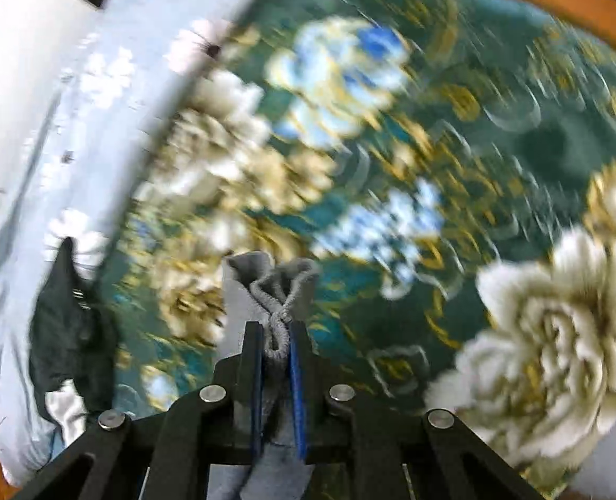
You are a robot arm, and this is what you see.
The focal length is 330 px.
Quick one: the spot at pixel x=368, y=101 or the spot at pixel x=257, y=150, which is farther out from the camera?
spot at pixel x=257, y=150

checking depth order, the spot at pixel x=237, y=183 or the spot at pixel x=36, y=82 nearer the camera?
spot at pixel x=237, y=183

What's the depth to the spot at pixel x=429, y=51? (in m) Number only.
0.307

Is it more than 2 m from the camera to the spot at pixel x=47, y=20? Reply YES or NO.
NO.

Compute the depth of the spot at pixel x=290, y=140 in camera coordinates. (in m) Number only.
0.371

